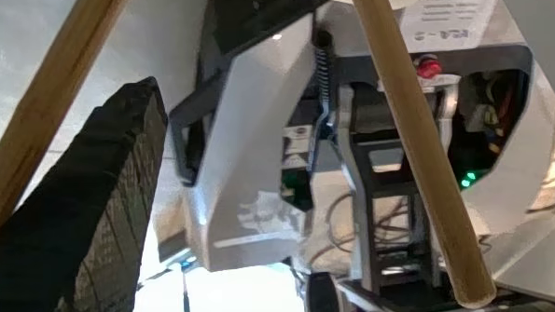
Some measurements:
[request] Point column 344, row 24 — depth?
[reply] 62.0 cm.
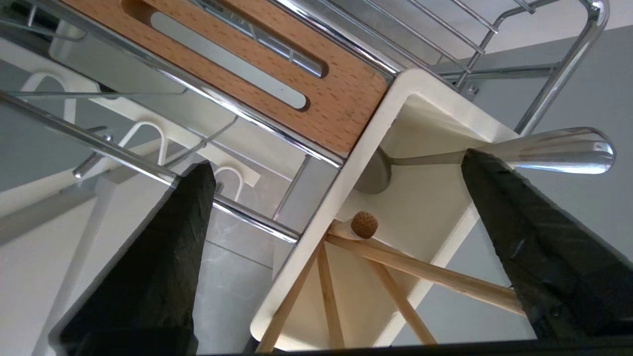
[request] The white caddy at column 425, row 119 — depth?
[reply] 19.3 cm.
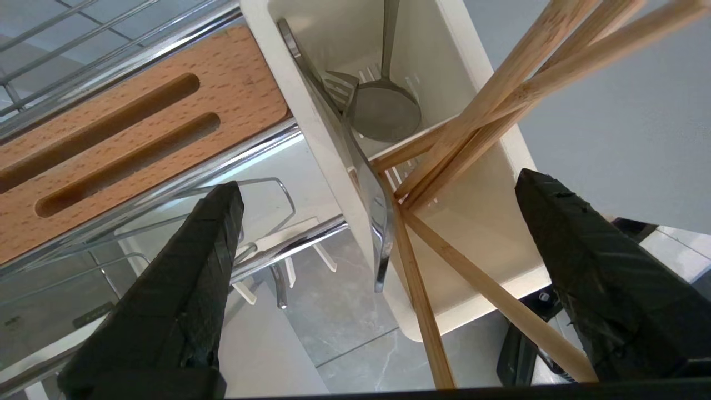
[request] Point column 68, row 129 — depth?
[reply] 16.0 cm.
